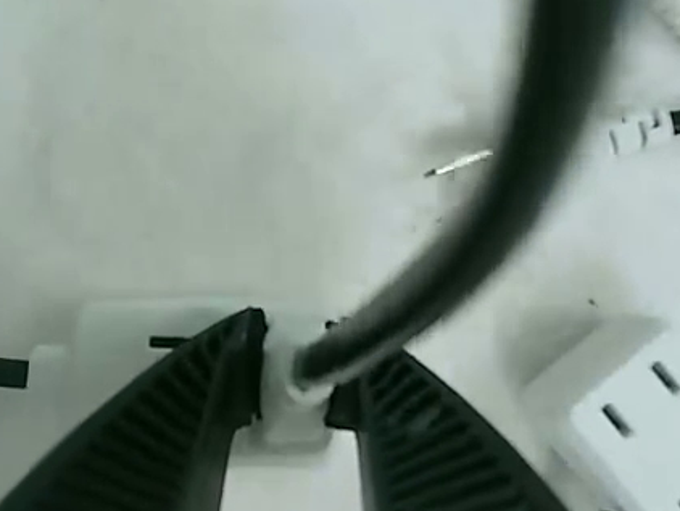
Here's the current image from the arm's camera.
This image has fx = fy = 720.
camera range to the spot at pixel column 68, row 113: 138 mm.
the spot at pixel column 276, row 303 camera depth: 143 mm.
camera range to the spot at pixel column 361, row 165: 145 mm.
depth reading for the spot at pixel column 136, row 365: 141 mm.
